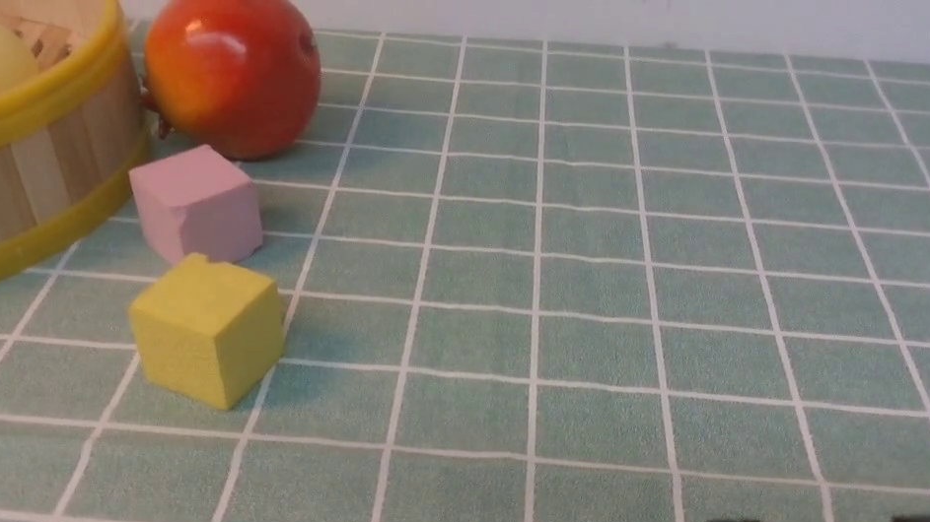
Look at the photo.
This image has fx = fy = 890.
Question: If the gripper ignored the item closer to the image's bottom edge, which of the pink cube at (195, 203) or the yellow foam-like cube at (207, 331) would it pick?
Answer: the pink cube

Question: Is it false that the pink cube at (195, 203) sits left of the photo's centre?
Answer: no

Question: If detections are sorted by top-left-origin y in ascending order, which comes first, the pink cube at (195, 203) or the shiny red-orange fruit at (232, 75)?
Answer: the shiny red-orange fruit

